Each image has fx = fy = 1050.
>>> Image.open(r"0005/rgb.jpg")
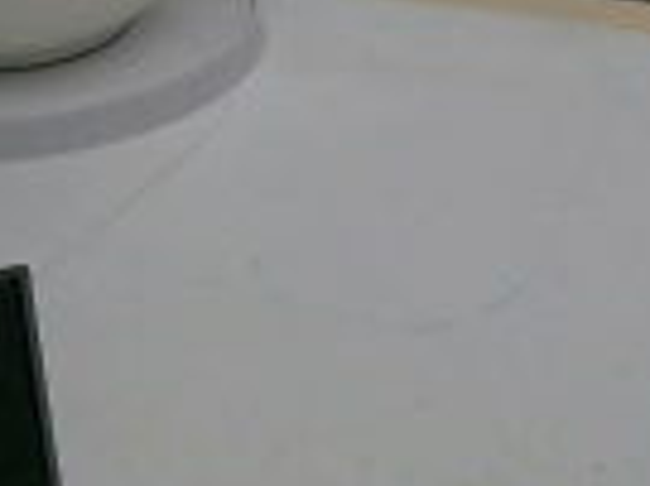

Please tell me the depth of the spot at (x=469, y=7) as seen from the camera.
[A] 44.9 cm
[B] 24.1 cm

A

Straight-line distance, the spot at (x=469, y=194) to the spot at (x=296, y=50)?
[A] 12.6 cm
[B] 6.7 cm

A

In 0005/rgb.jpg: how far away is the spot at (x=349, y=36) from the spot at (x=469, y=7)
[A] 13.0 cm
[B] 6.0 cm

B

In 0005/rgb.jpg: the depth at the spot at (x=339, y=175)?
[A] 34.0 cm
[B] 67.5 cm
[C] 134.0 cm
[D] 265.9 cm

A

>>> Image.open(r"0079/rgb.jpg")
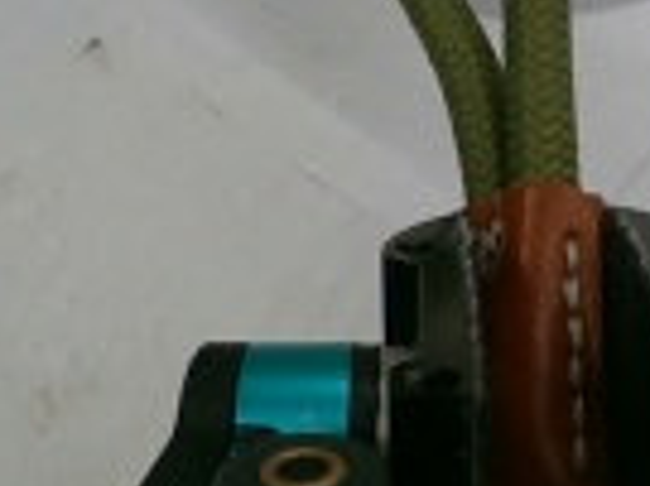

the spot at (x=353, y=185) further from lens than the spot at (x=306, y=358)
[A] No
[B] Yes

B

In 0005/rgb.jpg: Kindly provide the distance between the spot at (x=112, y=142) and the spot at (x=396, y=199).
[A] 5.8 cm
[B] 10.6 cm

B

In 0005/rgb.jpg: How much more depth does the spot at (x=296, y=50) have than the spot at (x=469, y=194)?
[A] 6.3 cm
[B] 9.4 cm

B

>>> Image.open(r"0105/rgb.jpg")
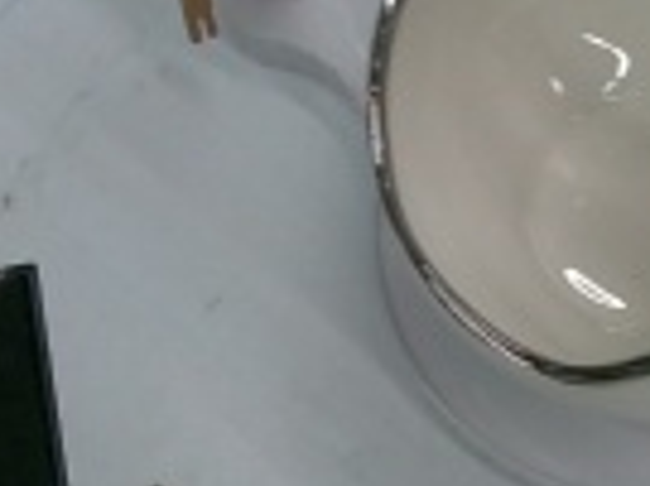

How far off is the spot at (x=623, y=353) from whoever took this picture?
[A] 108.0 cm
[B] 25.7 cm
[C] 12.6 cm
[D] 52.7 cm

B

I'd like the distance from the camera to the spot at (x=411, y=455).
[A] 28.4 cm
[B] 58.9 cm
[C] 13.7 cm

A

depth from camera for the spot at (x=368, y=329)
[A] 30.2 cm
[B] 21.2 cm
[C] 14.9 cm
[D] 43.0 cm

A

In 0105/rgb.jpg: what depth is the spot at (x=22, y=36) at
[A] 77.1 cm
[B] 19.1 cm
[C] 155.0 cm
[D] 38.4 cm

D

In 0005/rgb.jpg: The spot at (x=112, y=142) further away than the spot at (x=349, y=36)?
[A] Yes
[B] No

B

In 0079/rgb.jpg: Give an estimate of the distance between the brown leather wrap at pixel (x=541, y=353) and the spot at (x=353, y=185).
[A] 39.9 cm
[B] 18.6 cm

B

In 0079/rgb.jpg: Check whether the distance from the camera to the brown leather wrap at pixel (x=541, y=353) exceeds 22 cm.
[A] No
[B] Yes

A

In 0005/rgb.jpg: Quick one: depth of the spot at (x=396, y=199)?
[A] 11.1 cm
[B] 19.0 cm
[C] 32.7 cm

C

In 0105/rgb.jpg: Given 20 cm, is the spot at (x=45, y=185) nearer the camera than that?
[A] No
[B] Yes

A

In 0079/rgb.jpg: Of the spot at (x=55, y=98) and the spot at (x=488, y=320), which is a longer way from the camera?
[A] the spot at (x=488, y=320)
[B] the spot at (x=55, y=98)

B

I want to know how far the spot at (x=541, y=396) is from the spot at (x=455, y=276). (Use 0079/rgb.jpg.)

1.4 cm

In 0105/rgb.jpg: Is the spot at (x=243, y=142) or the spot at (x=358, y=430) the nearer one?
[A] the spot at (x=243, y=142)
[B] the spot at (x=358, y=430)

B

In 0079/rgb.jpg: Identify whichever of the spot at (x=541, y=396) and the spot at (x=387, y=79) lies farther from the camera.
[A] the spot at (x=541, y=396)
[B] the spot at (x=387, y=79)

B

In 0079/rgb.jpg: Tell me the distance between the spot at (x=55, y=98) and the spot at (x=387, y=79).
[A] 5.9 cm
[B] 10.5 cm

B

